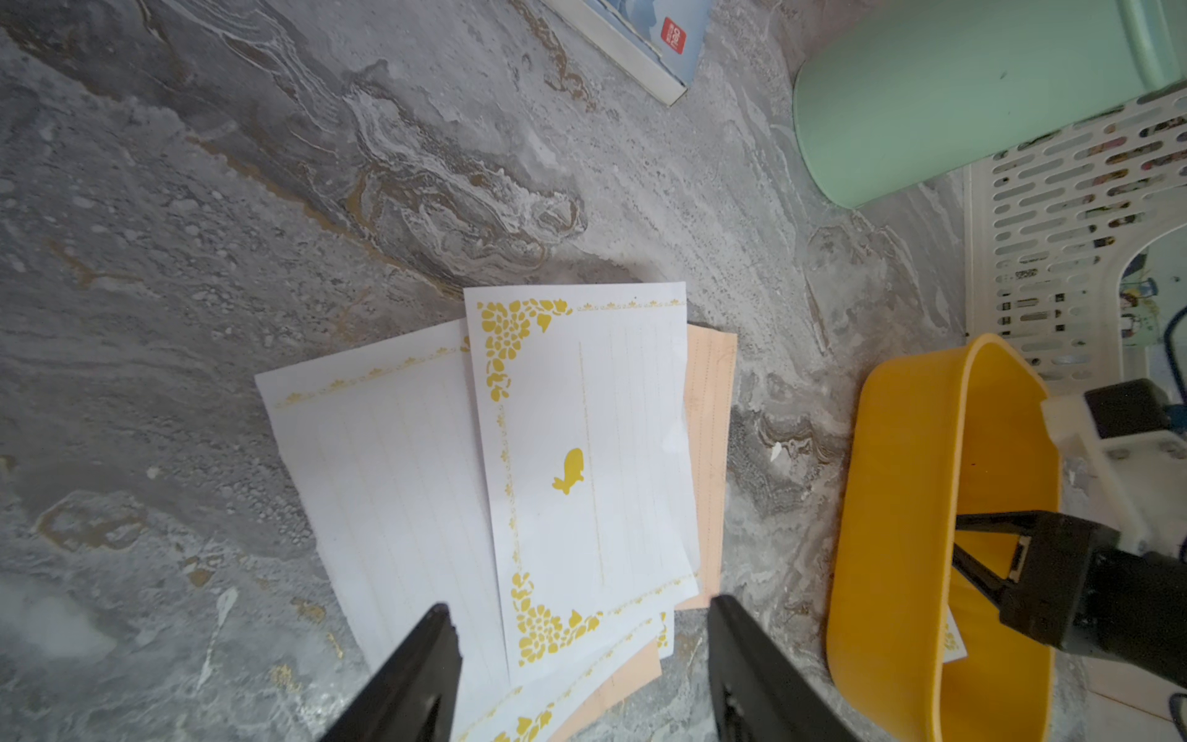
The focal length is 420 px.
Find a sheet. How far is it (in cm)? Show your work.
Location: (578, 357)
Endpoints: (574, 286), (602, 646)
Span in the image = √((602 - 574)² + (646 - 286)²) = 361 px
Physical span ≈ 14.8 cm
Depth = focal length × physical span / span in the image = 420 × 14.8 / 361 = 17.2 cm
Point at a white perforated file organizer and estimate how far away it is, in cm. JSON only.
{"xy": [1036, 282], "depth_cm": 34.2}
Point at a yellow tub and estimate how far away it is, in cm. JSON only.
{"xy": [954, 449], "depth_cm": 22.0}
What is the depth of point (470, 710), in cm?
15.7
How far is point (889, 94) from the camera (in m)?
0.23
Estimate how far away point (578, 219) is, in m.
0.20
